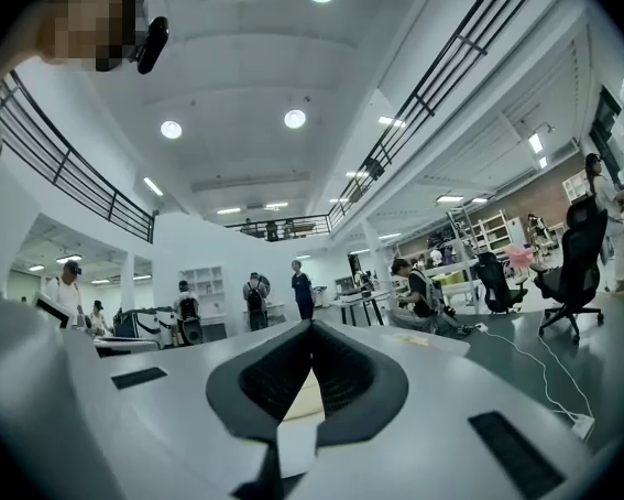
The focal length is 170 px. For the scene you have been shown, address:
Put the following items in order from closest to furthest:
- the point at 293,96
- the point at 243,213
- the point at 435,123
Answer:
the point at 435,123
the point at 293,96
the point at 243,213

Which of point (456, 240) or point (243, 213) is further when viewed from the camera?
point (243, 213)

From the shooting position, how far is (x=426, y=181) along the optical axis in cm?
286.6

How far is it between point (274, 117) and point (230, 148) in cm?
191.2

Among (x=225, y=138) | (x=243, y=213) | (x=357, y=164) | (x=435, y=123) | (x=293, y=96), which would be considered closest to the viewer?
(x=435, y=123)

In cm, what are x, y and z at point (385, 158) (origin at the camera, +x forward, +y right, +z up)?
(347.3, 178.6, 221.1)

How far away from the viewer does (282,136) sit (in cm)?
489.5

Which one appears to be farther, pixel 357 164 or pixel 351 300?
pixel 357 164

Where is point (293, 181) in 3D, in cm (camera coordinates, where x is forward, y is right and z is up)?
(744.2, -89.5, 324.9)

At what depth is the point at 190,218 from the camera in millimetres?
3977

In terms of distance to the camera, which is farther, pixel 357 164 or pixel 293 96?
pixel 357 164

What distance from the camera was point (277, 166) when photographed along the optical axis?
20.746ft

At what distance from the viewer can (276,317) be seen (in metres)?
3.618

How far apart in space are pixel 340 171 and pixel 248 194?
454.6cm

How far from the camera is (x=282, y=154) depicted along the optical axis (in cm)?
574.0

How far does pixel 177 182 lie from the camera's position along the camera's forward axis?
5.066 meters

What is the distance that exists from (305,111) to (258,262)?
468.4cm

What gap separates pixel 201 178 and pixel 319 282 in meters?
6.579

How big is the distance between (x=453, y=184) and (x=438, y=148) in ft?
6.831

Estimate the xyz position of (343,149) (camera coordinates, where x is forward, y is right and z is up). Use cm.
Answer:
(469.3, 101.1, 319.4)

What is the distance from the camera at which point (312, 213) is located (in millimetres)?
9183

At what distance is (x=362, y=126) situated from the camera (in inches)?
179.61

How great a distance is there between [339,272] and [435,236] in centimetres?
493.9
